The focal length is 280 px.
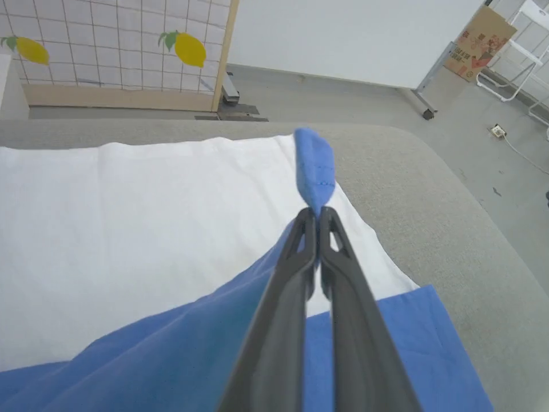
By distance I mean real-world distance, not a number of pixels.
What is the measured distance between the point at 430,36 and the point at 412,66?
0.157 metres

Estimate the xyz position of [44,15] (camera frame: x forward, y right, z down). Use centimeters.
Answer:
(59.8, -48.3, -39.8)

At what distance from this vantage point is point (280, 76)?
4.071 feet

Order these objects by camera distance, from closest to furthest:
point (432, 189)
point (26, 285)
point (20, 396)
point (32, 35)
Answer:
1. point (20, 396)
2. point (26, 285)
3. point (432, 189)
4. point (32, 35)

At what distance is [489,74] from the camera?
2.613 m

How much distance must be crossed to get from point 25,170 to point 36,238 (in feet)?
0.246

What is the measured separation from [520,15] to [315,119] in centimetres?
261.2

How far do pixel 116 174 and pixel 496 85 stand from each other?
349.9 centimetres

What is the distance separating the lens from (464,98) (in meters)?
2.008

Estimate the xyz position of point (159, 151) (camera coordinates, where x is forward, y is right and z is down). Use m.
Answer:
(0.322, -0.125, -0.060)

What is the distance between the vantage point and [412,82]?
4.774 ft

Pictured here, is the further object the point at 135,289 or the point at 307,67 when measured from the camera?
the point at 307,67

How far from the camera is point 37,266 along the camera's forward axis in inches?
8.65

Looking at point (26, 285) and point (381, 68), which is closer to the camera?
point (26, 285)

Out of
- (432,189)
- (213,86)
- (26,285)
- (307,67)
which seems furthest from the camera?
(307,67)

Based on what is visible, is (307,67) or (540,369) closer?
(540,369)

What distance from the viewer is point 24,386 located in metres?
0.177

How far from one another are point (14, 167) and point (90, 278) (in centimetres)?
13.2

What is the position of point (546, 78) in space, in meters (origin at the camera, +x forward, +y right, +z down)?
(2.389, 2.703, -1.273)

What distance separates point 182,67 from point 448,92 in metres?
2.001

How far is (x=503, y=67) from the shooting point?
8.196ft

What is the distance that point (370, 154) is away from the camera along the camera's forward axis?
0.468 meters

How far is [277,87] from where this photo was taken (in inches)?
46.45
